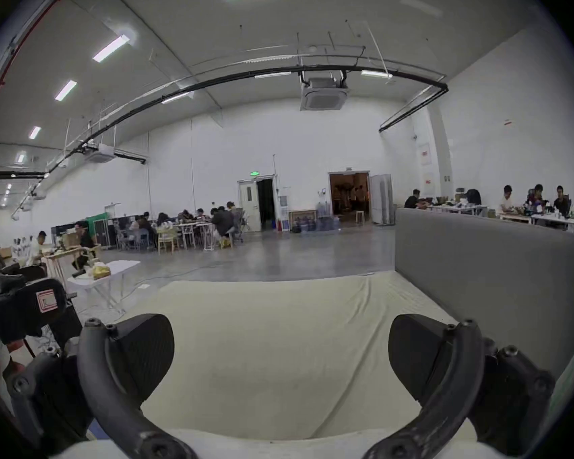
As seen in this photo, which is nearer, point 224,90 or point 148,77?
point 148,77

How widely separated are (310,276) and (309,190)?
4.623 m

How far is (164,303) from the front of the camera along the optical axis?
1.130 metres

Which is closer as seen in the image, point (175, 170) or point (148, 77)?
point (148, 77)

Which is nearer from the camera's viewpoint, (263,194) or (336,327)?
(336,327)

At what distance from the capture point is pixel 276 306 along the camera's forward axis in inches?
43.40

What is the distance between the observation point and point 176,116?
6118 millimetres

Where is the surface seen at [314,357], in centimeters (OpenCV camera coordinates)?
(11.3, 52.0, 66.1)

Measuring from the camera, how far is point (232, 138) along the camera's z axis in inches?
261.81

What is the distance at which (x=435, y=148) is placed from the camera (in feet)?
17.490

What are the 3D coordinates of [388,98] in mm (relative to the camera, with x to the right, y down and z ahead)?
(4244, -5325, 5932)

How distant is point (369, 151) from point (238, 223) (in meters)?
5.492

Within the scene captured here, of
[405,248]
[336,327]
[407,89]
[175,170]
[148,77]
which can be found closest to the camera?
[336,327]

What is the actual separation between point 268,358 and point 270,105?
7.830 meters

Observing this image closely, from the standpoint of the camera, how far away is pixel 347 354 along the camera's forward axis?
0.652 meters

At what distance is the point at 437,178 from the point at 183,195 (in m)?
10.060

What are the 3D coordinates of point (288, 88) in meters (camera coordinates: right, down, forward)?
(0.081, -4.966, 5.571)

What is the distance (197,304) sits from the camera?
114.0cm

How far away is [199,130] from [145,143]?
306.7cm

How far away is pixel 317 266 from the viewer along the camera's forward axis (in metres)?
3.143

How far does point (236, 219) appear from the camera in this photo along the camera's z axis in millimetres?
5320

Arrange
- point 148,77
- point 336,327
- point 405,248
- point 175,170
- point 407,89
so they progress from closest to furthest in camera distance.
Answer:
1. point 336,327
2. point 405,248
3. point 148,77
4. point 407,89
5. point 175,170

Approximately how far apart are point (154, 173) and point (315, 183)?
696.6cm
